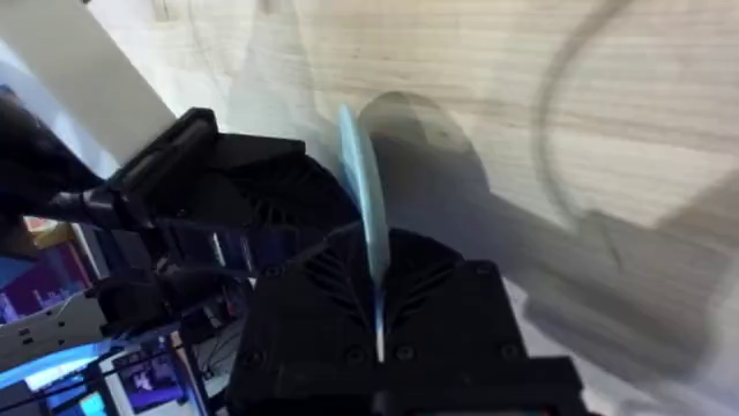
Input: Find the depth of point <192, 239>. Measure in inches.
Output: The depth is 8.4 in.
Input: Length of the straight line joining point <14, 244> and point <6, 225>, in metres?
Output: That's roughly 0.012 m.
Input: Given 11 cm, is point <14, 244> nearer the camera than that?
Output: no
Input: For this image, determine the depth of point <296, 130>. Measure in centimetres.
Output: 29.7 cm.
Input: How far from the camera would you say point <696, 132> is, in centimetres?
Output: The depth is 12.2 cm.
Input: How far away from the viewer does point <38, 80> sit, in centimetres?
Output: Point <38, 80> sits about 19.3 cm away.
